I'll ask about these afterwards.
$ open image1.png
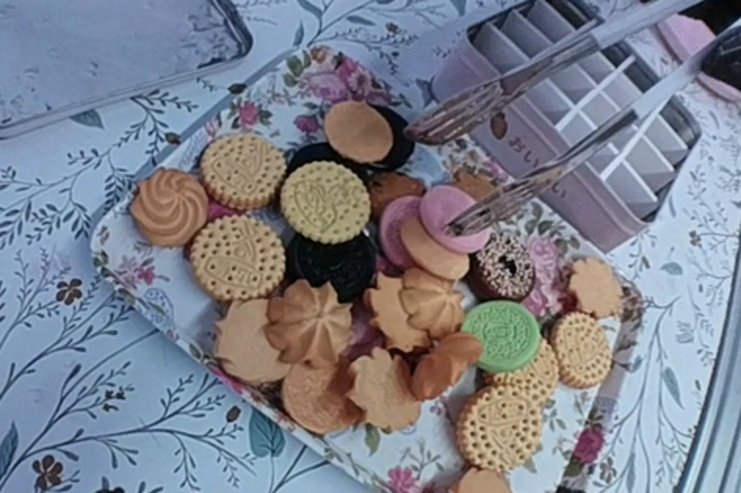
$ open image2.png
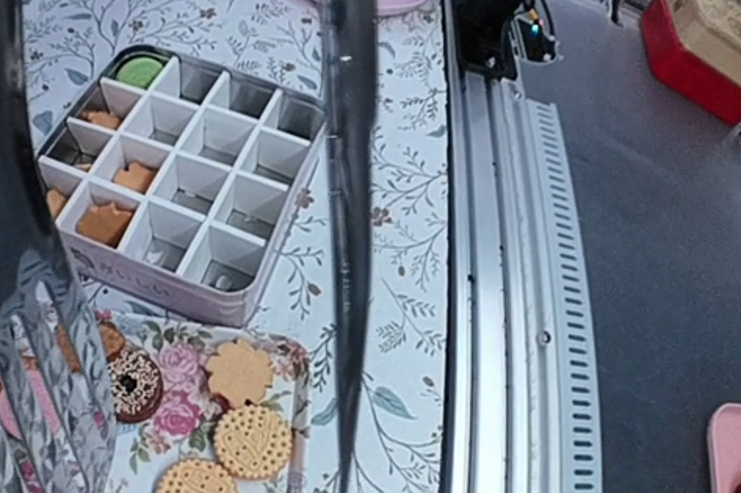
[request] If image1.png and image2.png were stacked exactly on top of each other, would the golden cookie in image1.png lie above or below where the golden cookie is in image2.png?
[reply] above
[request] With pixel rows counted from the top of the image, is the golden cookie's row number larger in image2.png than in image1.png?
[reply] yes
